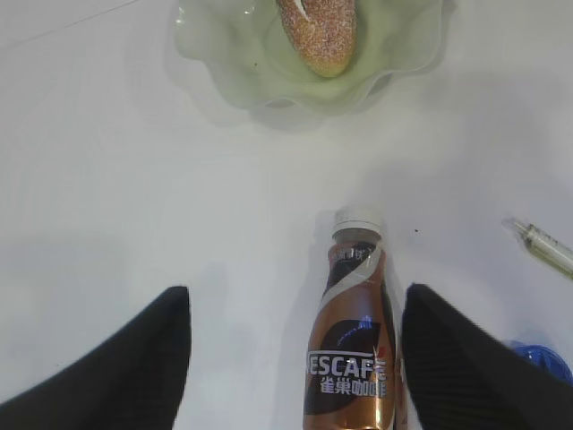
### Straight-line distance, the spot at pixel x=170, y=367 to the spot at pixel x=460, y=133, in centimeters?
Around 29.8 centimetres, point to point.

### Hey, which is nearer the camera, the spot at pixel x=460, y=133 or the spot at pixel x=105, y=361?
I'd say the spot at pixel x=105, y=361.

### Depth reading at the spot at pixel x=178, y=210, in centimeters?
35.3 centimetres, roughly.

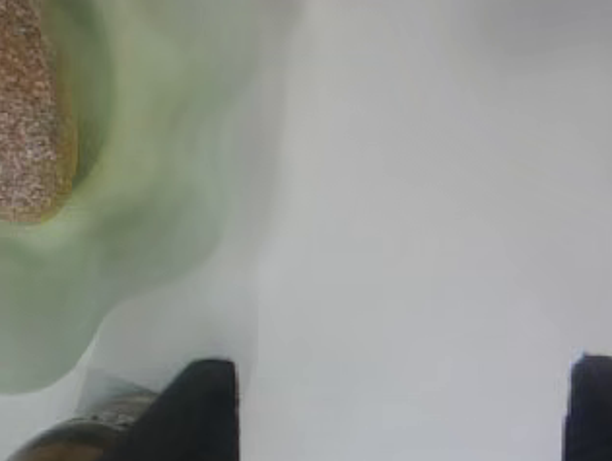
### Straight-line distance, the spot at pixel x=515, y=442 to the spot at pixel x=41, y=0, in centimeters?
Around 24.0 centimetres, point to point.

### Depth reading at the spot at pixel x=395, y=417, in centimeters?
37.1 centimetres, roughly.

